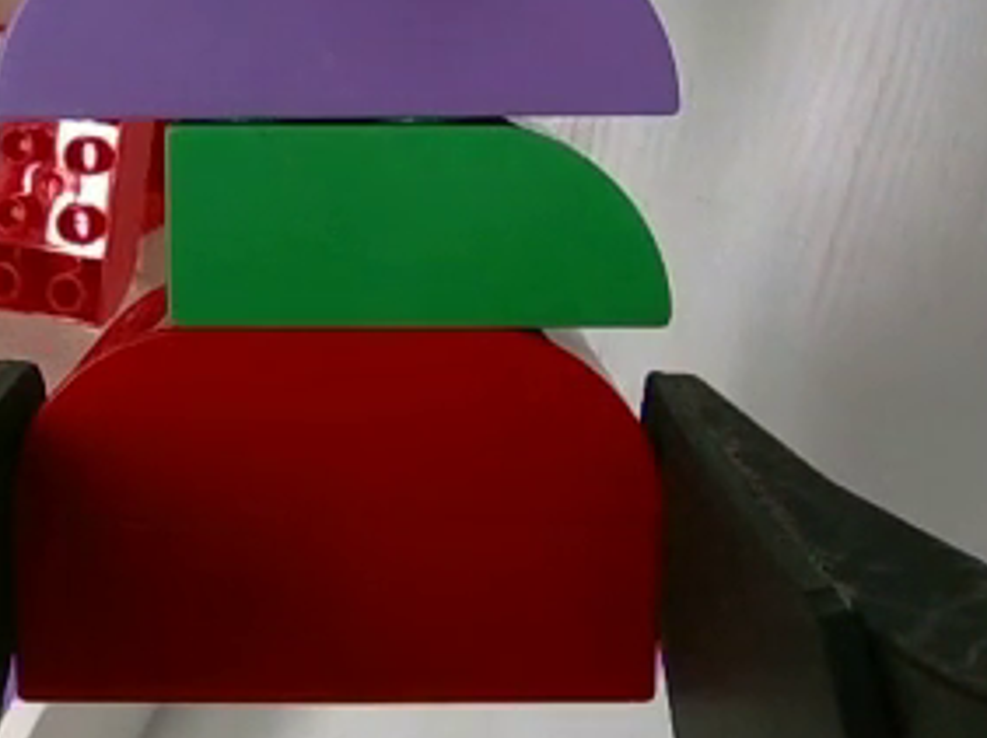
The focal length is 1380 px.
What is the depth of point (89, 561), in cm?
13.2
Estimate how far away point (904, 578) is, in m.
0.088
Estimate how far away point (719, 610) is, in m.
0.111
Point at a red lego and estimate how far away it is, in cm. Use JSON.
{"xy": [295, 515], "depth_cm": 13.2}
